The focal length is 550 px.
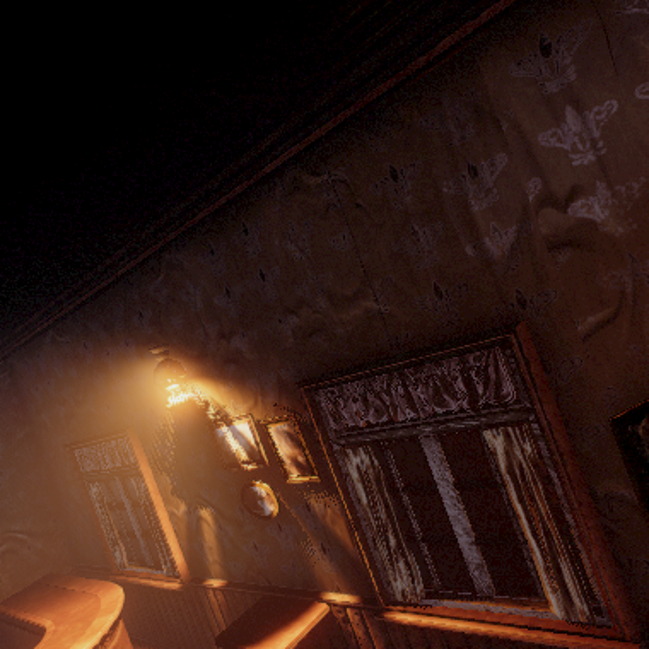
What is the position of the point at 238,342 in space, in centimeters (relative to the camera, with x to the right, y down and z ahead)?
(-65, 13, 404)

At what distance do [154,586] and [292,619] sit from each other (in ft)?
7.61

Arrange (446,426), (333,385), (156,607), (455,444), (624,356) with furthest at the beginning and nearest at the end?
(455,444)
(156,607)
(333,385)
(446,426)
(624,356)

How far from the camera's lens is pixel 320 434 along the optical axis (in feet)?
11.9

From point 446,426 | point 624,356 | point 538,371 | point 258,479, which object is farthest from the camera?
point 258,479

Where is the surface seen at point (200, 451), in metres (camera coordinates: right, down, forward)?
(-1.08, 1.10, 4.70)

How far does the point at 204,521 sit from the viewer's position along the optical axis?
16.2ft

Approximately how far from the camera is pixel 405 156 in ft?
9.37

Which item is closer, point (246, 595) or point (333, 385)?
point (333, 385)

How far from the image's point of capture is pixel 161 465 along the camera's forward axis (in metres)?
5.18

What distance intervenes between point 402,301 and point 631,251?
3.75 feet

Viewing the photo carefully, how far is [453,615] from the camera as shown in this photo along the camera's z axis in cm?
330

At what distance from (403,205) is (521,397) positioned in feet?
3.78

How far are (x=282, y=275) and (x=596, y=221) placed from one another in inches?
74.4

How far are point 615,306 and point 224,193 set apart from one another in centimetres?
244

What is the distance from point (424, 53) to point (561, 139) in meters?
0.74

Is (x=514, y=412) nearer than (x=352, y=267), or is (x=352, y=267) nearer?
(x=514, y=412)

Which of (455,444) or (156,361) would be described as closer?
(156,361)

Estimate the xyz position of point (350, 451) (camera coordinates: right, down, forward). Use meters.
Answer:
(0.16, 0.82, 3.54)

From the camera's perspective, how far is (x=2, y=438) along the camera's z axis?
6824mm

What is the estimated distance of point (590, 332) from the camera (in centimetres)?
252

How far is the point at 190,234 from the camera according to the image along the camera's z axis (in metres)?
4.08

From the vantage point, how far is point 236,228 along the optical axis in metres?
3.76
